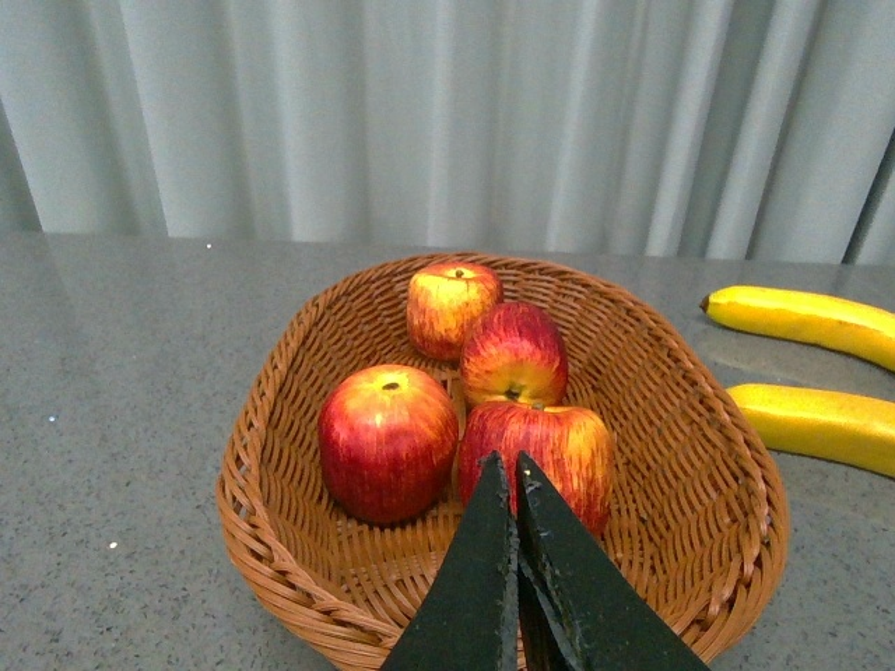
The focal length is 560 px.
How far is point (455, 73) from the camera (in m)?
0.574
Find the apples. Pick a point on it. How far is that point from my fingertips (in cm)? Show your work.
Where the fingertips would meet: at (496, 461), depth ~ 10.2 cm
Apples: at (390, 439), depth ~ 24.5 cm
Forward = object depth - fingertip depth = 24.5 - 10.2 = 14.3 cm
Right of the fingertips ~ -3.4 cm
Down from the fingertips ~ 2.1 cm
Straight-line distance = sqrt(forward**2 + right**2 + down**2) = sqrt(14.3**2 + (-3.4)**2 + 2.1**2) = 14.8 cm
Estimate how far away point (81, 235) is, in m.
0.672
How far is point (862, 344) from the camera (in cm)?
44.7
